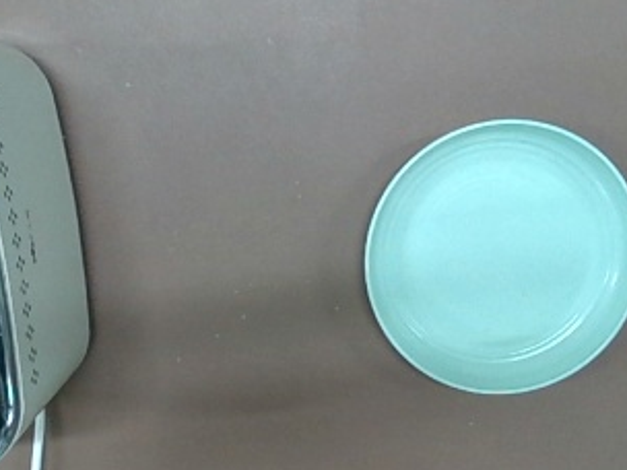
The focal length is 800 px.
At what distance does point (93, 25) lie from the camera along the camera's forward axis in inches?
22.18

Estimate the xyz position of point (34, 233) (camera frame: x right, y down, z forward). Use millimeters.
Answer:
(-166, -1, 466)

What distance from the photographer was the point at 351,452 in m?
0.615

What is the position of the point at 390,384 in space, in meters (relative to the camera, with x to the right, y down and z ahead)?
(0.058, 0.114, 0.608)

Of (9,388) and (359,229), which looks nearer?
(9,388)

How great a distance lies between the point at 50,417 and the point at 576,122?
17.70 inches

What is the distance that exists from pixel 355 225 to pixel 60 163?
0.214m

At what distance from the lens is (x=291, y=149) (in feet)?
1.907

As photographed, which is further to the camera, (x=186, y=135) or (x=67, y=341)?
(x=186, y=135)

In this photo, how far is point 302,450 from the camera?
613 mm

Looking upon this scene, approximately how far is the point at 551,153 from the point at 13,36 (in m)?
0.392

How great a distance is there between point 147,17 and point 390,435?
1.178 ft

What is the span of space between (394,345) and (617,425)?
7.30 inches

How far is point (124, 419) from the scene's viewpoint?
604mm

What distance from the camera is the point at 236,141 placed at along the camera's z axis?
0.579 meters

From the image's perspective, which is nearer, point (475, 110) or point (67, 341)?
point (67, 341)

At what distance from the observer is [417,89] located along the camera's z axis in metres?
0.578

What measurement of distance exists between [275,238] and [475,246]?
146mm

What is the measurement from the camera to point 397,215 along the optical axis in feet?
1.899

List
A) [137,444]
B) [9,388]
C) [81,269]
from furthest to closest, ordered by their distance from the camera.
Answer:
[137,444] → [81,269] → [9,388]

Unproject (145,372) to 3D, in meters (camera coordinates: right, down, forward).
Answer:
(-0.128, 0.104, 0.600)

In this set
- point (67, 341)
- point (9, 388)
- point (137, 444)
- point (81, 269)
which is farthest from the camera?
point (137, 444)

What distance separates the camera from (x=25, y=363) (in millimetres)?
431
